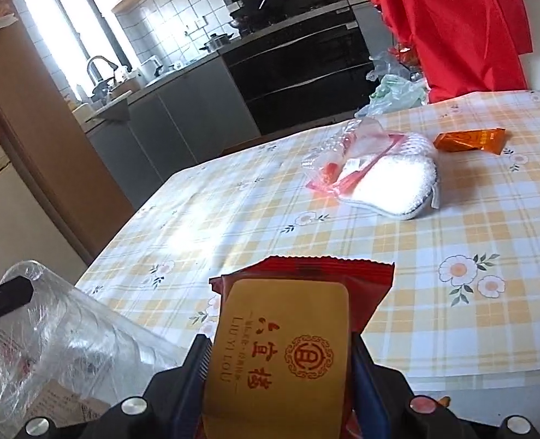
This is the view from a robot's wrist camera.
> Quick one: the spot at 149,88 or the spot at 138,60, which is farther out from the camera?
The spot at 138,60.
> If you stretched a string from the spot at 505,313 straight to the spot at 198,284, how long would it be?
37.2 cm.
> How much more distant from the viewpoint is the spot at 198,284 than the spot at 505,313?
22.6 cm.
> Is the spot at 376,52 nearer the camera than the spot at 256,248, or is it the reverse?
The spot at 256,248.
